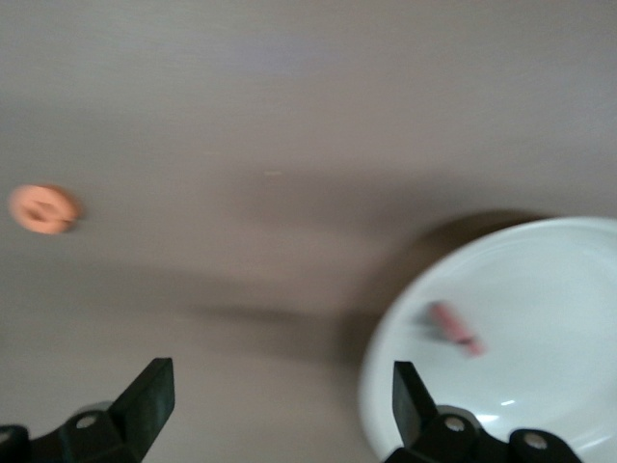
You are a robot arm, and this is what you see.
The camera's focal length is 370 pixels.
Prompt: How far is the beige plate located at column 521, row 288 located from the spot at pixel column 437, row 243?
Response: 60 mm

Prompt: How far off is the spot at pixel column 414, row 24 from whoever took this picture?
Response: 181 mm

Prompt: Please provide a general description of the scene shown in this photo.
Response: Two dark gripper fingers are visible at the bottom of a slightly blurred view of a plain greyish surface. A pale, glossy round dish on the right holds a small pinkish-red object. A small round orange object lies on the surface to the left.

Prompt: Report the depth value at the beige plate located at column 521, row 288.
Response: 221 mm

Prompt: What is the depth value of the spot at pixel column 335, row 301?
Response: 223 mm

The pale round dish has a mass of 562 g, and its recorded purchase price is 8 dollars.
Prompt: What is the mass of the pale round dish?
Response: The mass of the pale round dish is 562 g.

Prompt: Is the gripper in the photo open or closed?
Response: The gripper is open.

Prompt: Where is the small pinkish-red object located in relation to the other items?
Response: The small pinkish-red object is in the pale round dish.

